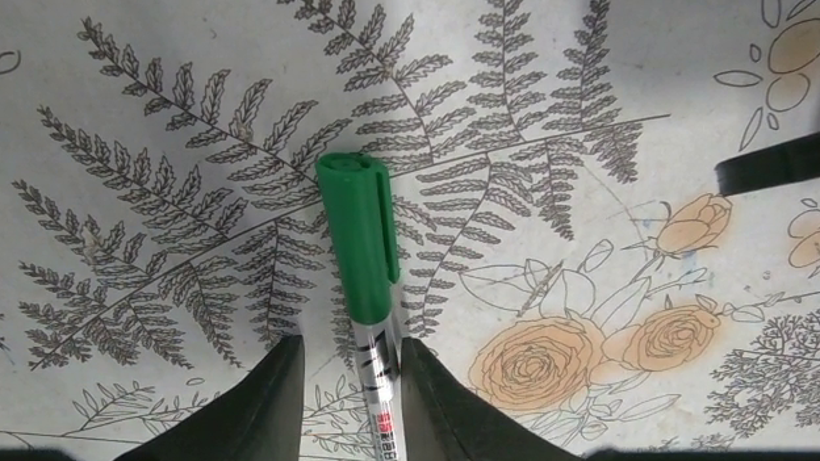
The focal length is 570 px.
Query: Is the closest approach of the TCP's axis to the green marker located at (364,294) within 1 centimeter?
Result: no
